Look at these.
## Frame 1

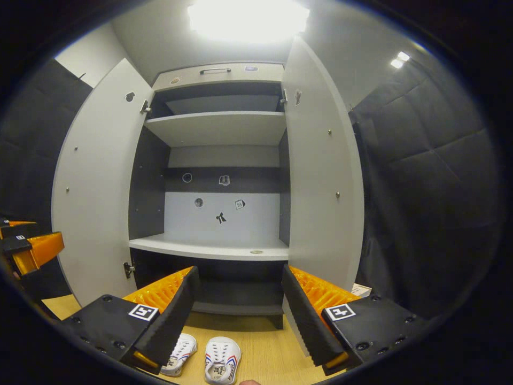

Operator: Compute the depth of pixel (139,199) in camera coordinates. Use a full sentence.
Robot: Relative to the camera, pixel (139,199) sits at a depth of 47.4 centimeters.
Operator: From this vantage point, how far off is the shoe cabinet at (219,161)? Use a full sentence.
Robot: The image puts the shoe cabinet at (219,161) at a depth of 72.1 centimeters.
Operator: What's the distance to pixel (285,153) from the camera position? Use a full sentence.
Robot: The range from the camera to pixel (285,153) is 57.5 centimeters.
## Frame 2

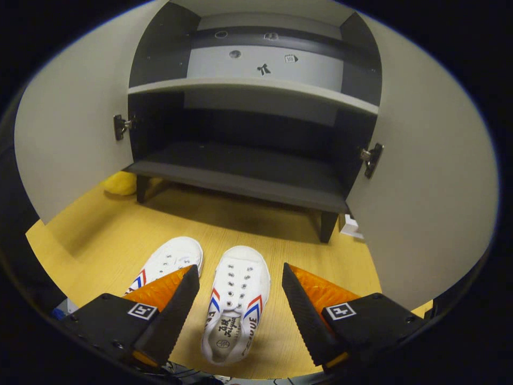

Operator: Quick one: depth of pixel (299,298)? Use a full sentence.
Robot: Along the camera's viewing axis, pixel (299,298) is 9.2 centimeters out.
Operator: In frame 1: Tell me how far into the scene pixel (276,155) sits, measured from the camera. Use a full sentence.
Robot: From the look of it, pixel (276,155) is 73.7 centimeters from the camera.
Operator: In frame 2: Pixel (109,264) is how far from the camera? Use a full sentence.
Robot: The distance between the lens and pixel (109,264) is 19.7 centimeters.
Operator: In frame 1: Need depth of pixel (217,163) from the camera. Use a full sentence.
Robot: Looking through the camera, pixel (217,163) is about 71.9 centimeters away.
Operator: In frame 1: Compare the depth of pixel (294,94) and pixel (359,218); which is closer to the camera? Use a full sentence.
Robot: Weighing pixel (294,94) against pixel (359,218) for camera distance, the nearer is pixel (359,218).
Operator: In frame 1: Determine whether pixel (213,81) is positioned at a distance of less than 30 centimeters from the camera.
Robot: No.
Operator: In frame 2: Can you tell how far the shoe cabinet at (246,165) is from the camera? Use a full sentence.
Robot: Measured from the camera, the shoe cabinet at (246,165) is 36.4 centimeters away.
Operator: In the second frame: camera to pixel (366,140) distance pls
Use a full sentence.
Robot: The depth at pixel (366,140) is 23.8 centimeters.
